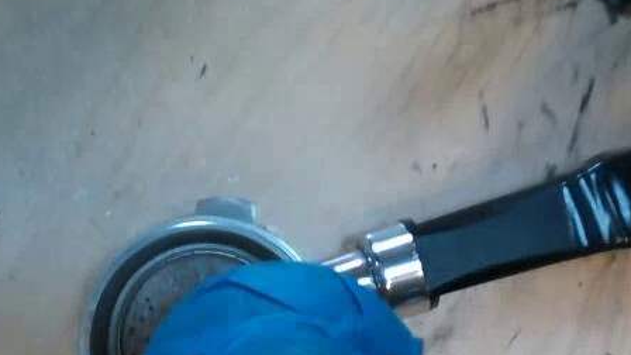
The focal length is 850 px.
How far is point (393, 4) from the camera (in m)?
0.257
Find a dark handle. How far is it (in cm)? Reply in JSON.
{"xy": [609, 204], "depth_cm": 23.0}
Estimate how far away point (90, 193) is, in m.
0.238
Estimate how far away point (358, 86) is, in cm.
25.2
